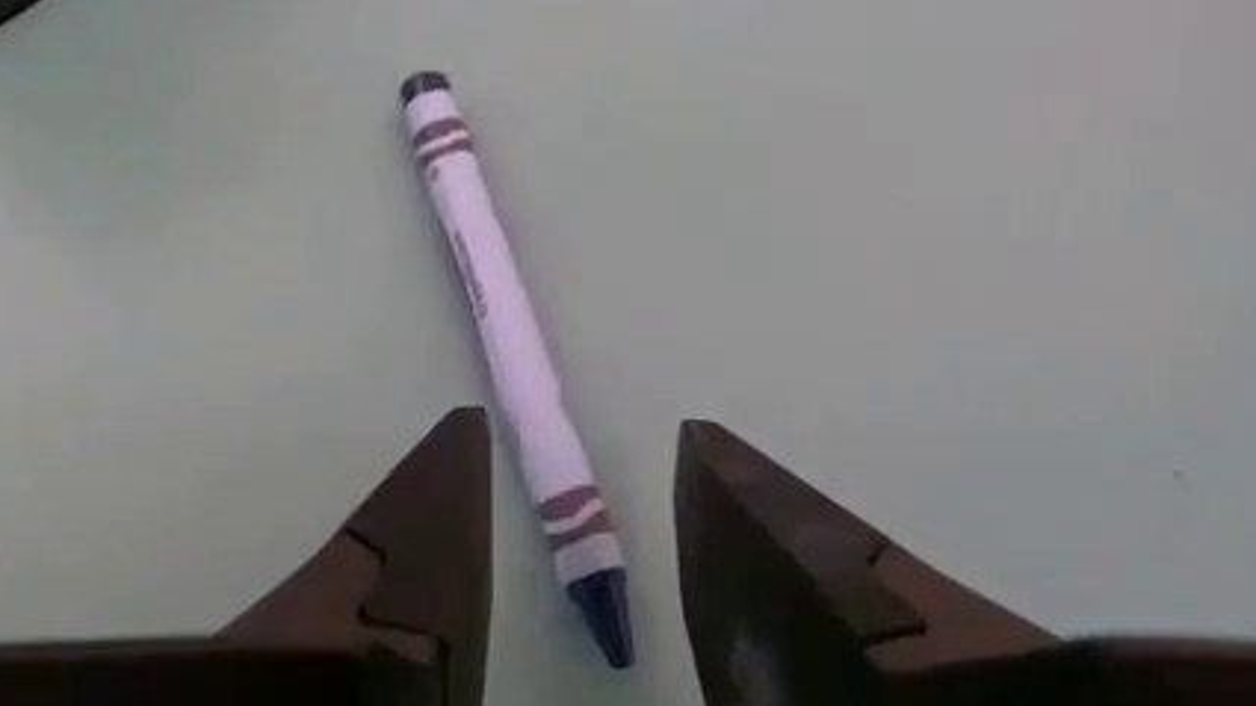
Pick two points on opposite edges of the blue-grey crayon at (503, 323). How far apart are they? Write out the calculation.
True size: about 9.3 cm
Edges: (413, 74), (627, 666)
Apparent size = sqrt((627 - 413)^2 + (666 - 74)^2) = 629 px
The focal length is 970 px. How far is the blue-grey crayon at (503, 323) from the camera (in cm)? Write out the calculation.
Distance from the camera = focal length * true size / apparent size = 970 * 9.3 / 629 = 14.3 cm
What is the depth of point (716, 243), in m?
0.149
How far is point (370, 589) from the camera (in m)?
0.066
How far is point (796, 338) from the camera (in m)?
0.142
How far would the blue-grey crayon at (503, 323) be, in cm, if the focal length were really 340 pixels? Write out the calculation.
Distance from the camera = focal length * true size / apparent size = 340 * 9.3 / 629 = 5.0 cm
